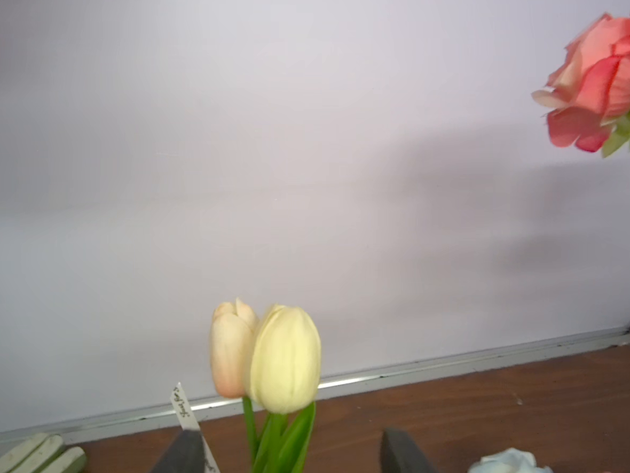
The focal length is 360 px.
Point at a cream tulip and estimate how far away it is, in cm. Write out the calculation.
Location: (282, 384)
Edge pixels: (252, 355), (319, 365)
Span in the image = √((319 - 252)² + (365 - 355)²) = 68 px
Actual span ≈ 3.1 cm
Depth = focal length × actual span / span in the image = 360 × 3.1 / 68 = 16.4 cm
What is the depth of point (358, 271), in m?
0.488
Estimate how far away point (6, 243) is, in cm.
39.8
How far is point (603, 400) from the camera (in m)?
0.511
